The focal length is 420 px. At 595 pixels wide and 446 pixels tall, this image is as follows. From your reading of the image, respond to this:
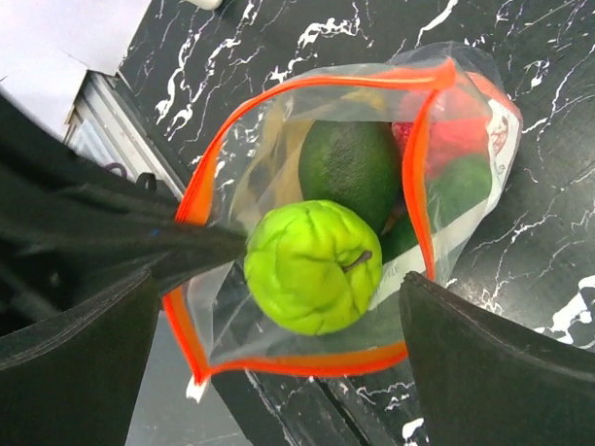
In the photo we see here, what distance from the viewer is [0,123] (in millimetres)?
126

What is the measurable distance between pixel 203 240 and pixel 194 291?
4.1cm

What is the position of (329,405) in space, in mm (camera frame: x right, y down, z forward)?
(30, 175, 403)

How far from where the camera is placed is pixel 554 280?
302mm

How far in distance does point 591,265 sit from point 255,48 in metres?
0.363

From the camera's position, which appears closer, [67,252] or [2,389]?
[2,389]

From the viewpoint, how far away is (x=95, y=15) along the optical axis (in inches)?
21.62

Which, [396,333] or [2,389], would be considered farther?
[396,333]

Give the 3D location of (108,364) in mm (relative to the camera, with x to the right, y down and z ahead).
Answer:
(-47, 35, 103)

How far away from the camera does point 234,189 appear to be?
194mm

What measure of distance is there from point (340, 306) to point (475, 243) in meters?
0.179

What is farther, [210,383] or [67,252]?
[210,383]

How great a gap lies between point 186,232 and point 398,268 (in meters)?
0.107

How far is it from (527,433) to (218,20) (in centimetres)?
50.2

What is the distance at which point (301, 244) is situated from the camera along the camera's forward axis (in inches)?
7.46

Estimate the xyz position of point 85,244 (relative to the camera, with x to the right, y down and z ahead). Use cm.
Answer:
(-7.1, 0.7, 13.8)

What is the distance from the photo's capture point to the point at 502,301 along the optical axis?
1.050 ft

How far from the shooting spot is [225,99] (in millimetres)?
472

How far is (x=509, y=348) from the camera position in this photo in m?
0.080

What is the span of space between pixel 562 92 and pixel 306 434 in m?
0.368

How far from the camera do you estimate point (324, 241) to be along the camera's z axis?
7.52 inches

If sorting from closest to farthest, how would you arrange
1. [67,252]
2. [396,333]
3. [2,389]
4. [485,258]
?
[2,389]
[67,252]
[396,333]
[485,258]

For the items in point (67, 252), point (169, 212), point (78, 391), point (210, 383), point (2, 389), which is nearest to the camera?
point (2, 389)
